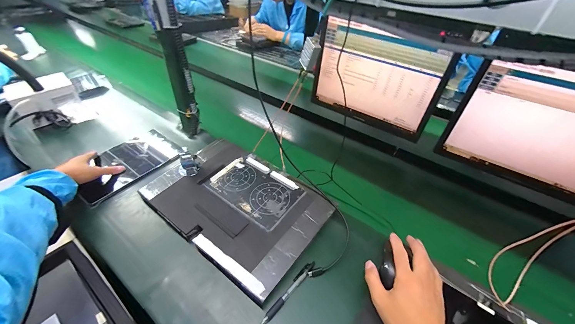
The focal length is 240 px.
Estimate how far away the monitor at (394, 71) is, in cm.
71.4
